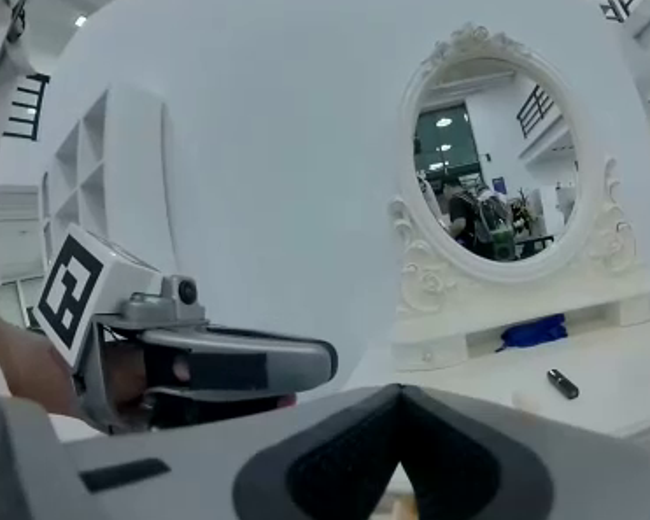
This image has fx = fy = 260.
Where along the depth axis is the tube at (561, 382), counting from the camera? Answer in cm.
30.1 cm
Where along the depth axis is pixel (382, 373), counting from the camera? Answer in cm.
61.2 cm
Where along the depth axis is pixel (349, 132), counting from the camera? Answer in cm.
71.2 cm
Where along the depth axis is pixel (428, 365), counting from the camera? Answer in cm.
54.6 cm
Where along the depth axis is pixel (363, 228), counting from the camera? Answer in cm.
72.4 cm
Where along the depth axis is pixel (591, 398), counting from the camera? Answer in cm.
24.9 cm
